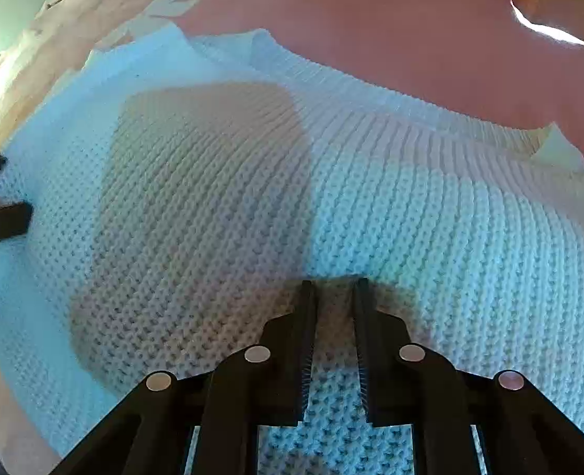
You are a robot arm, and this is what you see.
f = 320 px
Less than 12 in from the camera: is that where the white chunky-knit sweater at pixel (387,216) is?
yes
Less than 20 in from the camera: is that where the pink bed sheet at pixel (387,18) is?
yes
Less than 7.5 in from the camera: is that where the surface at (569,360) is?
yes
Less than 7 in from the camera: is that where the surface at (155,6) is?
no
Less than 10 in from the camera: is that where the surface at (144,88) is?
yes
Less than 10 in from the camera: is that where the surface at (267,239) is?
yes
